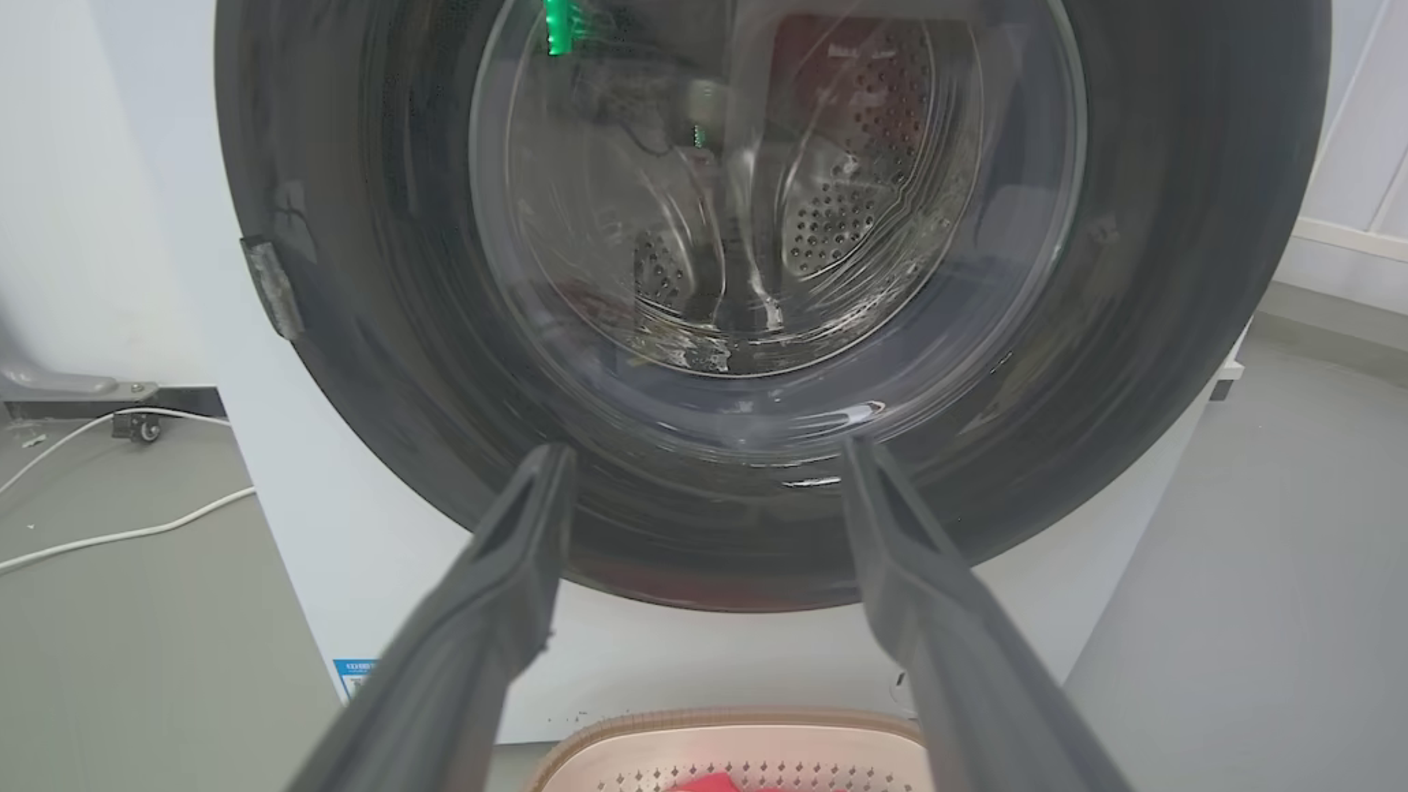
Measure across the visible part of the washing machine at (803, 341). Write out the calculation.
True size ~ 53.5 cm
Edge pixels: (206, 341), (1235, 341)
Size in pixels = 1235 - 206 = 1029 px
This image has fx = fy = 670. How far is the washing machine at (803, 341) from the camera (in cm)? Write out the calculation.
Distance from the camera = focal length * true size / size in pixels = 670 * 53.5 / 1029 = 34.8 cm
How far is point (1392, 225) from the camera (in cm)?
143.5
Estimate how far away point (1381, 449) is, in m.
1.064
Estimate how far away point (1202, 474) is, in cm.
99.4
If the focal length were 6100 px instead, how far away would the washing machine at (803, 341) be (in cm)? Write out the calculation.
Distance from the camera = focal length * true size / size in pixels = 6100 * 53.5 / 1029 = 317.2 cm
